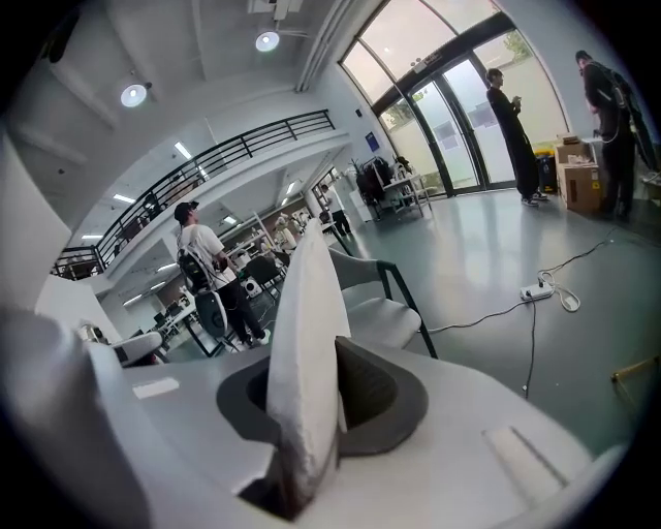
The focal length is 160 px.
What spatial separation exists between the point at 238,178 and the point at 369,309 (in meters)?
3.738

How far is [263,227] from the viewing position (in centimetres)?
339.0

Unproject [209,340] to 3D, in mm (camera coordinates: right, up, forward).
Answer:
(-2116, -1431, 2212)

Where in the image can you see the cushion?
(308, 301)

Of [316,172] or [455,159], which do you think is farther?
[316,172]

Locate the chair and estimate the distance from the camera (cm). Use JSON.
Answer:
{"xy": [382, 305], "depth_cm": 66.7}

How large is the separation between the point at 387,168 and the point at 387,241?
200.9 centimetres

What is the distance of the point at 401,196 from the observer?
9.474ft

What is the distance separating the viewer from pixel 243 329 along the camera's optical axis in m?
1.511

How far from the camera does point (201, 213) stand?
3.201 m

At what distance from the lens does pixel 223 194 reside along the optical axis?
2908 mm

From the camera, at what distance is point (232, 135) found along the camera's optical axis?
292.0 centimetres

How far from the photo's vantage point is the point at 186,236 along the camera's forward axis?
109.3 centimetres

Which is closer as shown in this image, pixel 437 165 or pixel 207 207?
pixel 437 165

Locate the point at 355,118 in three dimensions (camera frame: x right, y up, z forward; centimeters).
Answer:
(69.8, 353.3, 305.7)

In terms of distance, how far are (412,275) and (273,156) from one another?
3.632 metres

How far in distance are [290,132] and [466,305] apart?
4.797 metres

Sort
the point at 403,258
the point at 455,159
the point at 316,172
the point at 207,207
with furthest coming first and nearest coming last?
the point at 316,172 > the point at 207,207 > the point at 455,159 > the point at 403,258

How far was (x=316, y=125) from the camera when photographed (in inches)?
139.15
